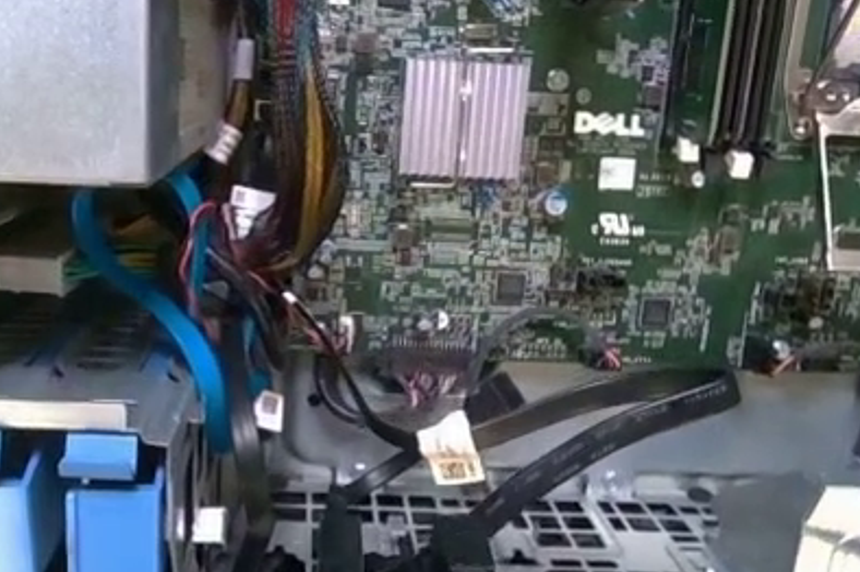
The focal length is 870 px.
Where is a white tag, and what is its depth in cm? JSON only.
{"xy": [448, 444], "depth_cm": 21.9}
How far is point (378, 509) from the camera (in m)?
0.340
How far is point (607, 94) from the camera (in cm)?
31.0
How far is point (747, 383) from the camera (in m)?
0.353
